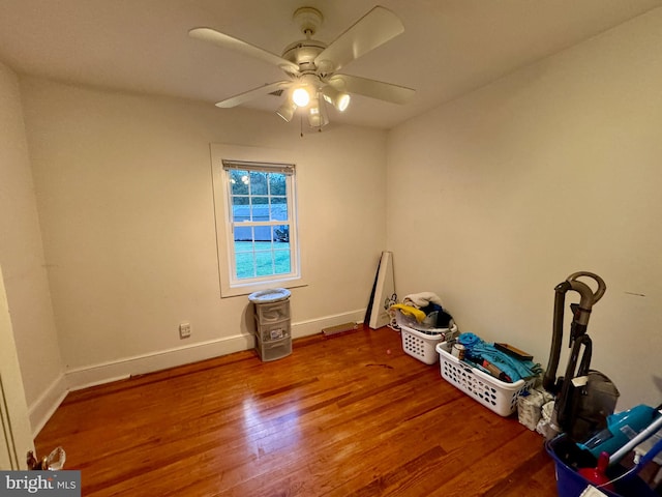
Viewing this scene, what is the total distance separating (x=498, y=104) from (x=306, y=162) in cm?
177

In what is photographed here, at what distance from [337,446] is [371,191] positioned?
2.58 metres

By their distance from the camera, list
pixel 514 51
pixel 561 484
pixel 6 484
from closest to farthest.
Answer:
1. pixel 6 484
2. pixel 561 484
3. pixel 514 51

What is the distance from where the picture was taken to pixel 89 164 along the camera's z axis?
207cm

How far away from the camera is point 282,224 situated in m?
2.92

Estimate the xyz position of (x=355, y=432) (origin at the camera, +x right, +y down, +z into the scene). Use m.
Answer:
(0.16, 1.18, 1.72)

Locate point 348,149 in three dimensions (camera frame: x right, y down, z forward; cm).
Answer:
(20, -114, 308)

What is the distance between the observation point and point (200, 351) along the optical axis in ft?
8.41

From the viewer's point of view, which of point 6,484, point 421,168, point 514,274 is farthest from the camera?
point 421,168

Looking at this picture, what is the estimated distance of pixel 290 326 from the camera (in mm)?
2688

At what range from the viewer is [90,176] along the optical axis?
2086 millimetres

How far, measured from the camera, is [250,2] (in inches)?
51.9

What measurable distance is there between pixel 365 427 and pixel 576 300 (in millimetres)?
1651

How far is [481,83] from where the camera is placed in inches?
86.2

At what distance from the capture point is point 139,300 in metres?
2.32

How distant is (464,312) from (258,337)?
2032mm

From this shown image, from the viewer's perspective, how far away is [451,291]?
269 cm

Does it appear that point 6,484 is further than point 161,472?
No

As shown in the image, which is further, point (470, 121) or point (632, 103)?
point (470, 121)

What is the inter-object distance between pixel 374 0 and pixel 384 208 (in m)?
2.27

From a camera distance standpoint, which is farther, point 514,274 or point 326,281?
point 326,281

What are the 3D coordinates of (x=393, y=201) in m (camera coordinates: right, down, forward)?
(0.77, -0.58, 3.32)

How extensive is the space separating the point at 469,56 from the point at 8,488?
277 centimetres
